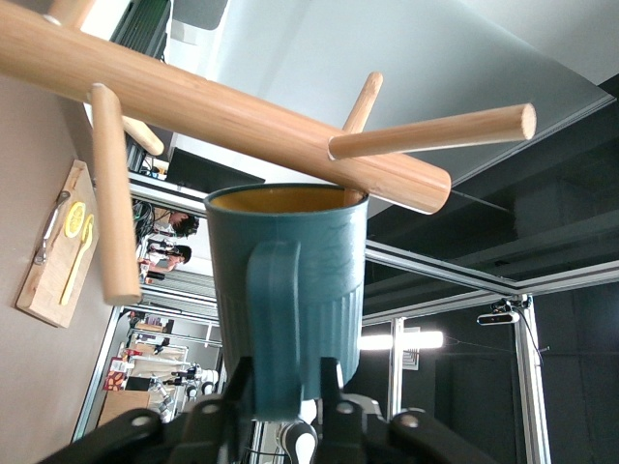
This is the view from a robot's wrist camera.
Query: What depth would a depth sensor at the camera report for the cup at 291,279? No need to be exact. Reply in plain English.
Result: It's roughly 125 millimeters from the lens.
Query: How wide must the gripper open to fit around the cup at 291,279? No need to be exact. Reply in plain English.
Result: Approximately 60 millimeters.
